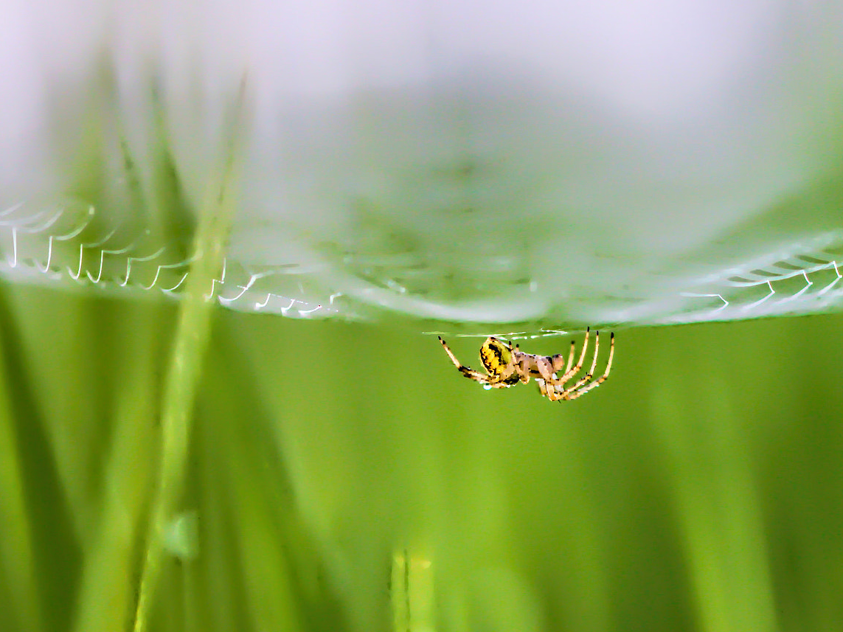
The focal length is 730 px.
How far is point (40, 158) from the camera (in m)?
0.059
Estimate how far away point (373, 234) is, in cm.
5.9
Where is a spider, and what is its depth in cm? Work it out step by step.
Position in the image: (535, 367)
Opposite edges: (451, 361), (608, 373)
Apparent size = sqrt((608 - 451)^2 + (373 - 361)^2) = 157 px
Real size ≈ 1.5 cm
Distance = focal length * real size / apparent size = 730 * 1.5 / 157 = 7.0 cm
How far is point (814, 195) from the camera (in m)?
0.056
